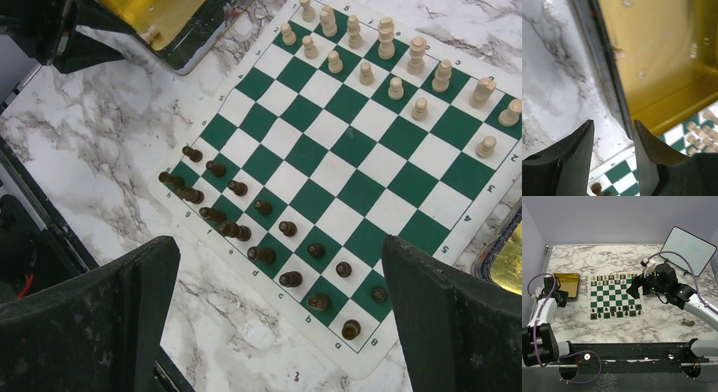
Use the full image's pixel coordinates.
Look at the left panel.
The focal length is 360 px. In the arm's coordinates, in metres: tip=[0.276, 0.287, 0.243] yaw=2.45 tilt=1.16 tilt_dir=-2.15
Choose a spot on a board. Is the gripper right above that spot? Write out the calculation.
Board: at (367, 155)
Going straight down, the gripper lands at: (342, 274)
Error right in the picture ≈ 0.032 m
Error up in the picture ≈ 0.123 m
Picture right, in the arm's axes = (cos(yaw), sin(yaw)) = (cos(2.45), sin(2.45)) = (-0.770, 0.638)
Picture up, in the arm's axes = (-sin(yaw), cos(yaw)) = (-0.638, -0.770)
Move = error right × picture right + error up × picture up = 0.032 × (-0.770, 0.638) + 0.123 × (-0.638, -0.770) = (-0.103, -0.074) m
Goal = tip + move = (0.276, 0.287) + (-0.103, -0.074) = (0.173, 0.213) m
Length of the move = √((-0.103)² + (-0.074)²) = 0.127 m
Lined up (within 0.02 m)? 0.127 ≥ 0.02, so no
